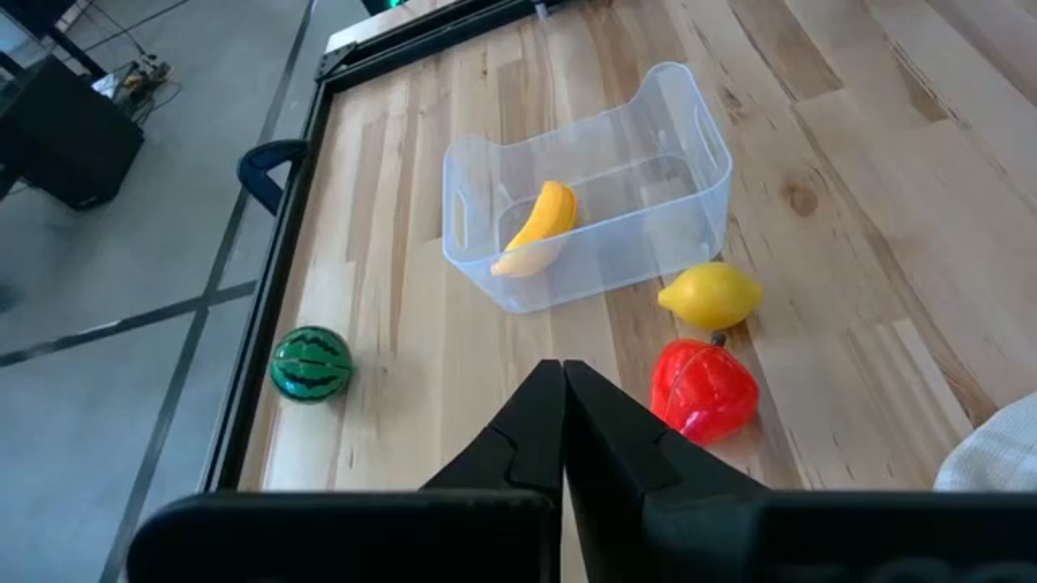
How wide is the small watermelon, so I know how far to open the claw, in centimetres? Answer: 6.0
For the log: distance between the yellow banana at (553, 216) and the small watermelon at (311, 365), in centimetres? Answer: 21.8
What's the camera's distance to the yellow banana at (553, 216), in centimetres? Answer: 40.9
